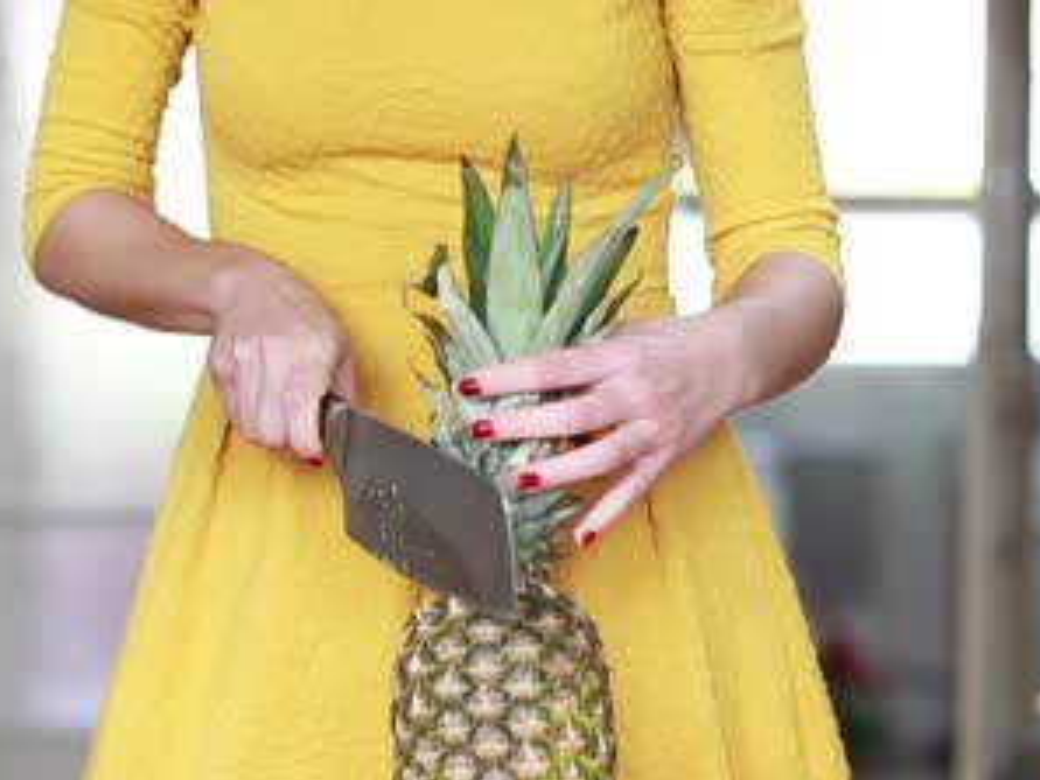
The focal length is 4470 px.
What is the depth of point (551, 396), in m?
1.998
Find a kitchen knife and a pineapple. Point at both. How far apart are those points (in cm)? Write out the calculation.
Kitchen knife: pixel (425, 512), depth: about 192.3 cm
Pineapple: pixel (541, 666), depth: about 194.5 cm
Difference in the image plane: about 8.4 cm
Depth difference = 194.5 - 192.3 = 2.2 cm
Distance = sqrt(difference in the image plane^2 + depth difference^2) = sqrt(8.4^2 + 2.2^2) = 8.7 cm
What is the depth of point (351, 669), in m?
2.226
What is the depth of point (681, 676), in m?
2.222
